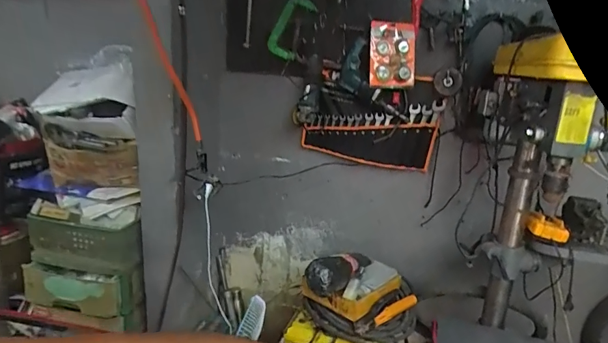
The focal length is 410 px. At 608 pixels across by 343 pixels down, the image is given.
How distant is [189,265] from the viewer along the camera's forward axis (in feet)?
5.208

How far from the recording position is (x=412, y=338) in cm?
175.1

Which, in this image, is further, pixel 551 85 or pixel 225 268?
pixel 225 268

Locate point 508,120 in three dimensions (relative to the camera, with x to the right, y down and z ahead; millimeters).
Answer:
(596, -149, 1188)

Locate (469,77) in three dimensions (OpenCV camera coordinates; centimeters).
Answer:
(57.6, -32.8, 142.3)

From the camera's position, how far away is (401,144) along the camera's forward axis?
1554 mm

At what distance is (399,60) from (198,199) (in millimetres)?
824

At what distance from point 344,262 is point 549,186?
0.663m

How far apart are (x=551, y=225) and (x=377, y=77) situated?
702mm

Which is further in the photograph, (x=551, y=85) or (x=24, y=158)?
(x=24, y=158)

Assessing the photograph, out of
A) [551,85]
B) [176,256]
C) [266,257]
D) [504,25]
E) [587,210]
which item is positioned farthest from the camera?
[266,257]

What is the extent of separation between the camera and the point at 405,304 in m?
1.381

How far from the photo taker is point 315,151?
1.671 meters

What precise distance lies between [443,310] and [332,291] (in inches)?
16.31

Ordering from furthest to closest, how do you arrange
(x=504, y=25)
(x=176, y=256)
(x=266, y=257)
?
1. (x=266, y=257)
2. (x=176, y=256)
3. (x=504, y=25)

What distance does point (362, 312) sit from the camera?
4.191 ft

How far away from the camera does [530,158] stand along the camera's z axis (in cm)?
114.8

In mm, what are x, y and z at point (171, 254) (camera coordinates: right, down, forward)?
(-519, 325, 1598)

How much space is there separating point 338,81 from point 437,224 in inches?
26.52

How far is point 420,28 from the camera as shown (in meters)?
1.374

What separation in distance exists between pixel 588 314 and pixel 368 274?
3.023ft

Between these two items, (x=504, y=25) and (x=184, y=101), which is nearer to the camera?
(x=504, y=25)

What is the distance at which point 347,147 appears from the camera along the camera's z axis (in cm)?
160.4
